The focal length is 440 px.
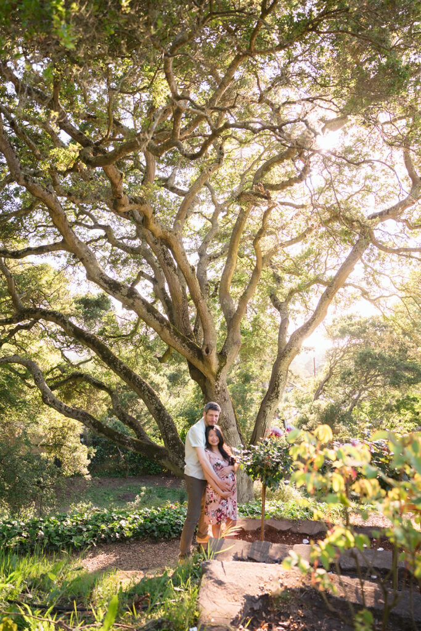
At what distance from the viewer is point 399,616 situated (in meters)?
2.53

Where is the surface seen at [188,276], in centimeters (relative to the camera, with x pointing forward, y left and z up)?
(825, 41, 72)

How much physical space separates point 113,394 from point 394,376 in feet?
46.9

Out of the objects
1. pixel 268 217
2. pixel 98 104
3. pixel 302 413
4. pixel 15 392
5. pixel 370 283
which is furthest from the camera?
pixel 302 413

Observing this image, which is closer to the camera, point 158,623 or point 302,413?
point 158,623

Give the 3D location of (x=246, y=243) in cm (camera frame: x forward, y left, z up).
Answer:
(1109, -92, 182)

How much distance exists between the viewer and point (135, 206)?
7043 mm

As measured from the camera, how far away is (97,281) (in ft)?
26.7

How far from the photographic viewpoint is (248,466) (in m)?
4.92

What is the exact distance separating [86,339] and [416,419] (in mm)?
11510

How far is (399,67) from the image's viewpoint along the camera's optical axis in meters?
5.00

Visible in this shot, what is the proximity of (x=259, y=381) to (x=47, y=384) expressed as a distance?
1049 cm

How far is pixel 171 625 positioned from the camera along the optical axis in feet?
8.18

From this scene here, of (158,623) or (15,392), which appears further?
(15,392)

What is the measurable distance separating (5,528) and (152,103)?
6638 mm

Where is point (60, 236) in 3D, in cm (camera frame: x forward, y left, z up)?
(1078, 370, 195)

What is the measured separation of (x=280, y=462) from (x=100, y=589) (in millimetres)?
2296

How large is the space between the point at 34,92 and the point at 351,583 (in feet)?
22.4

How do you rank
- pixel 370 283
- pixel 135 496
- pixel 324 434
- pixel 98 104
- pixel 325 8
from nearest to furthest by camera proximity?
pixel 324 434 < pixel 325 8 < pixel 98 104 < pixel 370 283 < pixel 135 496

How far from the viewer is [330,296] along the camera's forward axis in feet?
29.5

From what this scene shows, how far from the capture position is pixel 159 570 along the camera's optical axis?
4422 millimetres

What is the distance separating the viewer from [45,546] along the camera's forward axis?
6488 millimetres

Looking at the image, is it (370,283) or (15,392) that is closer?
(370,283)
